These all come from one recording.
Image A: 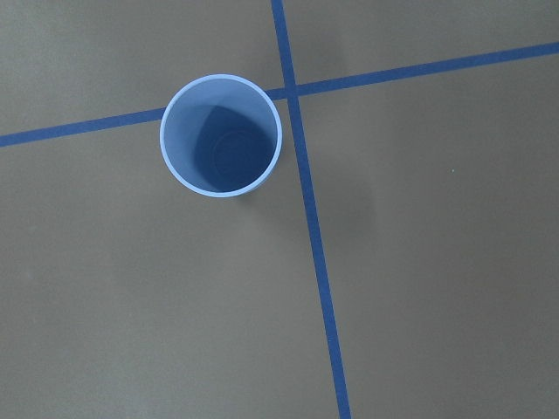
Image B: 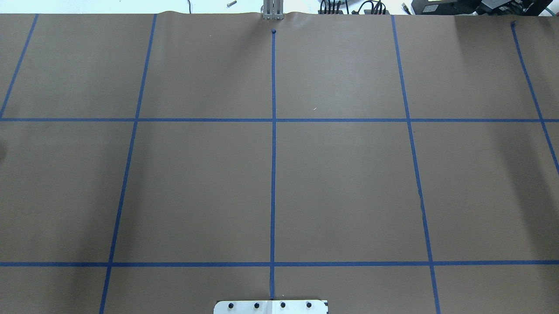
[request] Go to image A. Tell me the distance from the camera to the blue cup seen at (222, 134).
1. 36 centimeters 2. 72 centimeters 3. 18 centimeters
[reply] 1. 36 centimeters
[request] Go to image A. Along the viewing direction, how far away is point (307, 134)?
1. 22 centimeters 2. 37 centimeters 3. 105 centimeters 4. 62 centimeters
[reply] 2. 37 centimeters
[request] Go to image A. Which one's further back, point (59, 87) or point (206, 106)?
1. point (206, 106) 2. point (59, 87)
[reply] 2. point (59, 87)
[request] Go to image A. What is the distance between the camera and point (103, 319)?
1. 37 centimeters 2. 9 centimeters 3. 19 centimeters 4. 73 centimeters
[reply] 1. 37 centimeters
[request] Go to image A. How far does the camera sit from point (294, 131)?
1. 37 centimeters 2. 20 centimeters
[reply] 1. 37 centimeters
